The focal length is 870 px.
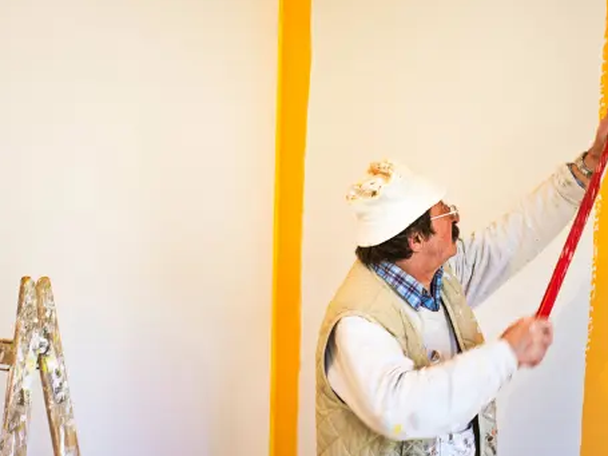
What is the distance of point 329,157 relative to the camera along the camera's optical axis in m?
2.54

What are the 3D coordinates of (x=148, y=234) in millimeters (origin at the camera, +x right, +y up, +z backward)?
(-396, -17, -2224)

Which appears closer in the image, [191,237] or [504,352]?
[504,352]

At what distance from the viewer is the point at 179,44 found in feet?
7.66

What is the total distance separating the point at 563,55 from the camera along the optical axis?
207 centimetres

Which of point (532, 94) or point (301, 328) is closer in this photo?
point (532, 94)

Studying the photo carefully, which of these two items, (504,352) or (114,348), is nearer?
(504,352)

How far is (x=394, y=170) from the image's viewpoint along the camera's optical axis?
1616 mm

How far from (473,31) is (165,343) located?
1.15 m

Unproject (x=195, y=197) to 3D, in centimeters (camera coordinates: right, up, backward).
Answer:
(-30, 8, -238)

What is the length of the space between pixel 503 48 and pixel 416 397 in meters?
1.14

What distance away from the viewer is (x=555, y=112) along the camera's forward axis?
208cm

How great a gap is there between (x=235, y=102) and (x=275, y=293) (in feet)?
1.96

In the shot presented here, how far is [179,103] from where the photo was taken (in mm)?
2325

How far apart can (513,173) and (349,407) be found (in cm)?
90

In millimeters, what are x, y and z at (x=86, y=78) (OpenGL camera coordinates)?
(-513, 353, -2051)

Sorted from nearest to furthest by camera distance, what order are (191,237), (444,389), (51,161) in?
(444,389) → (51,161) → (191,237)

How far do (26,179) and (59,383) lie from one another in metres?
0.52

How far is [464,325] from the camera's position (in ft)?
5.45

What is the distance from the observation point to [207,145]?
2423 millimetres

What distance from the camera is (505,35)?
2178mm

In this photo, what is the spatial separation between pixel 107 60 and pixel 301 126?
0.70 metres

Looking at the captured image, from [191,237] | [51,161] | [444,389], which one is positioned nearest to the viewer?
[444,389]
